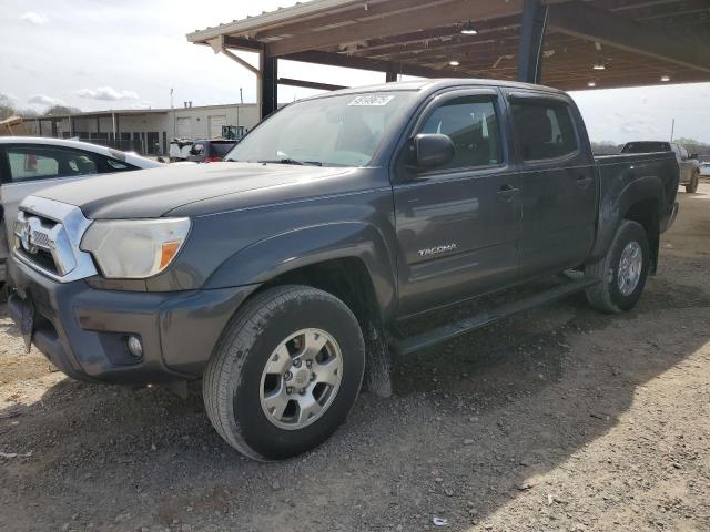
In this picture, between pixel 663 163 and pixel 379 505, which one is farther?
pixel 663 163

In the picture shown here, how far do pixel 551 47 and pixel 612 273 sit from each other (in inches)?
381

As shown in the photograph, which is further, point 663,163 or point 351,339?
point 663,163

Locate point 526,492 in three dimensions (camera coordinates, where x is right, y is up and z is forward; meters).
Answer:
(0.80, -1.06, 2.71)

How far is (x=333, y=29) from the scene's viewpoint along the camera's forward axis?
1148cm

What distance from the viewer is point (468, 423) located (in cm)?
336

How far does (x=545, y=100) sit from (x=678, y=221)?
9.59 meters

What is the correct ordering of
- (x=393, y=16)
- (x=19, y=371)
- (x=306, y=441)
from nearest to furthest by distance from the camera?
1. (x=306, y=441)
2. (x=19, y=371)
3. (x=393, y=16)

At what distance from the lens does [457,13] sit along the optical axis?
9.42 m

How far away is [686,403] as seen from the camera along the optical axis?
12.0 feet

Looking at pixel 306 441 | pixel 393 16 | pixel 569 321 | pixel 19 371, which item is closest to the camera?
pixel 306 441

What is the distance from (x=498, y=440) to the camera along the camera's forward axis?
3.19 meters

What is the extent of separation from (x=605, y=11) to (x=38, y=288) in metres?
10.0

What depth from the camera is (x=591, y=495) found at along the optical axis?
106 inches

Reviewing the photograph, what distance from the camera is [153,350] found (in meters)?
2.47

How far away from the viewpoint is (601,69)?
1538cm

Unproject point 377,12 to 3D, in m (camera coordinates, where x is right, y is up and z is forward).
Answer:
(0.39, 4.39, 10.09)

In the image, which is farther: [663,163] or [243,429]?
[663,163]

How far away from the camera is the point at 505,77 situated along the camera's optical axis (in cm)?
1800

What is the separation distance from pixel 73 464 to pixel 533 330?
141 inches

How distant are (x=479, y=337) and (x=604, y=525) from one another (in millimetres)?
2319

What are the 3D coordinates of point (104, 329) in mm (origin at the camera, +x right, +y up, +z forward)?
(-1070, -273, 2494)

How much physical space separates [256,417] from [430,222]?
1.44 metres
